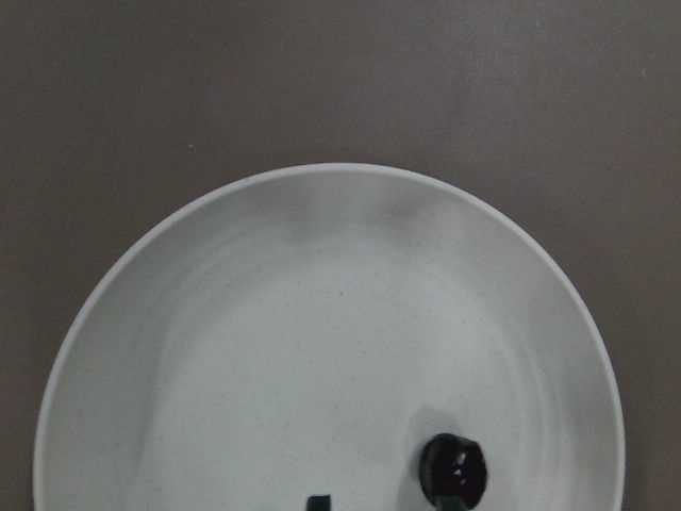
<question>So how far away from us is the cherry seen at (455, 468) in this picture in centimeters?</question>
<answer>17.3</answer>
<question>What distance is the plate seen at (319, 265) from the camera at in centimeters?</question>
<answer>19.1</answer>
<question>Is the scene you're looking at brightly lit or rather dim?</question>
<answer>It's rather dim, with muted colours.</answer>
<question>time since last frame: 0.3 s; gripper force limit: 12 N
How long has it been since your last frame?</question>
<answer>It has been 0.3 s since my last frame.</answer>
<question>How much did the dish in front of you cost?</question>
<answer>I can't tell what the dish cost from a photo.</answer>
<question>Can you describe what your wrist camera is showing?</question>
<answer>A pale, round dish with a small, shiny, dark object in it sits on a plain brownish-grey surface, and small dark tips show at the bottom edge of the view.</answer>
